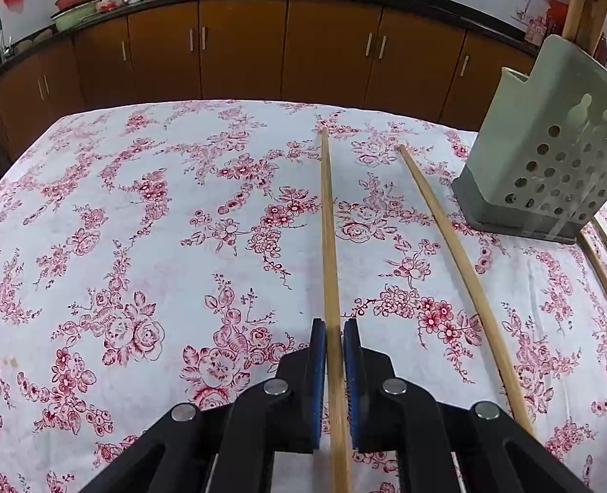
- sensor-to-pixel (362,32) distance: 981 mm
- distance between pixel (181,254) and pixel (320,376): 106 mm
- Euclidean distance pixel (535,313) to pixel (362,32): 1253 mm
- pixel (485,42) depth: 903 mm
